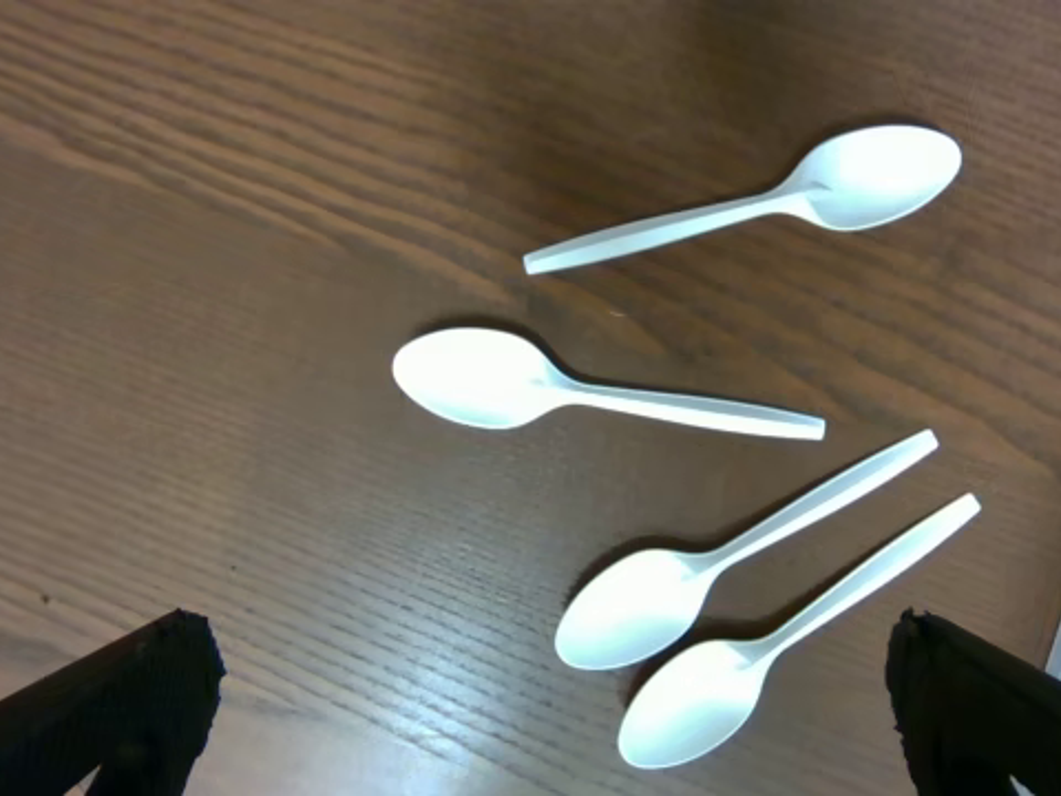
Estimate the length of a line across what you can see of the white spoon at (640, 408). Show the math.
Actual size ≈ 15.5 cm
Endpoints: (394, 360), (782, 437)
Apparent size = sqrt((782 - 394)^2 + (437 - 360)^2) = 396 px
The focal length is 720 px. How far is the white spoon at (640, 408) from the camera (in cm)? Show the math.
Depth = focal length * actual size / apparent size = 720 * 15.5 / 396 = 28.2 cm
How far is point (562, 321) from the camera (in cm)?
28.6
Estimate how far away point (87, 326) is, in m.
0.292
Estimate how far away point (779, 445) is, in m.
0.284
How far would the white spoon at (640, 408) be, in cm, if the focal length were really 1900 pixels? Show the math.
Depth = focal length * actual size / apparent size = 1900 * 15.5 / 396 = 74.4 cm
